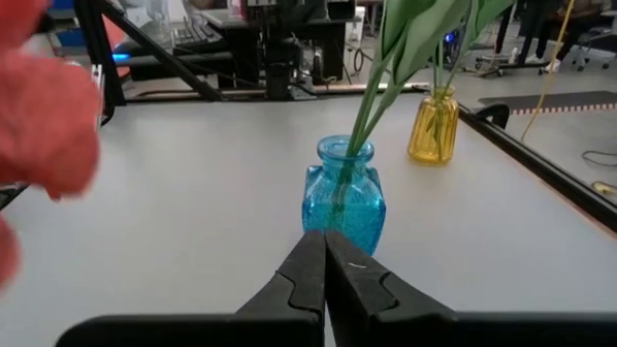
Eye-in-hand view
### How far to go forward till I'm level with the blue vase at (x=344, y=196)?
15.4 centimeters

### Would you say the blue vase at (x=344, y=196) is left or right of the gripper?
Right

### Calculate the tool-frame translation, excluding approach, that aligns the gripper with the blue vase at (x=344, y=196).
3.0 centimeters right and 4.5 centimeters down

